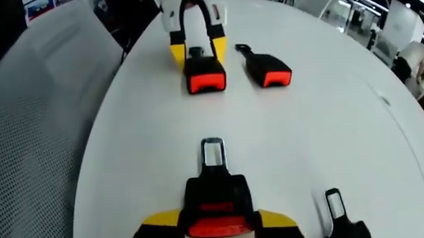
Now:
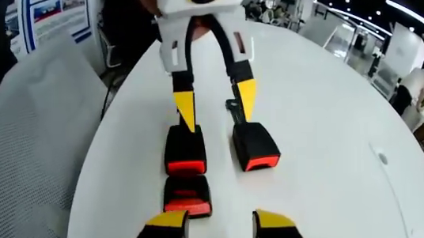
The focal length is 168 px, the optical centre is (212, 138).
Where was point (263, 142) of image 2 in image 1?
[274, 63]
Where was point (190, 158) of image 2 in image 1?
[211, 72]
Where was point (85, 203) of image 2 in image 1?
[103, 132]
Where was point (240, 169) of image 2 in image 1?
[258, 86]
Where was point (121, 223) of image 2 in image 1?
[144, 139]
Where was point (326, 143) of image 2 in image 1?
[329, 79]
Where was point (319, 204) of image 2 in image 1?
[334, 119]
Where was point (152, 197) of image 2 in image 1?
[177, 111]
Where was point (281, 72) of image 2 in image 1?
[280, 31]
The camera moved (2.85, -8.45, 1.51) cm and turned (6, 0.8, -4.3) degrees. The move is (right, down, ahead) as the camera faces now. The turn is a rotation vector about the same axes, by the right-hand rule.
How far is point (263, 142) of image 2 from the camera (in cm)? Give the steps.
In image 1: (274, 63)
Lens distortion: too large to triangulate
Depth: about 21.1 cm
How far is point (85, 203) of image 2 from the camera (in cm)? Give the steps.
In image 1: (103, 132)
Lens distortion: too large to triangulate
Depth: about 15.9 cm
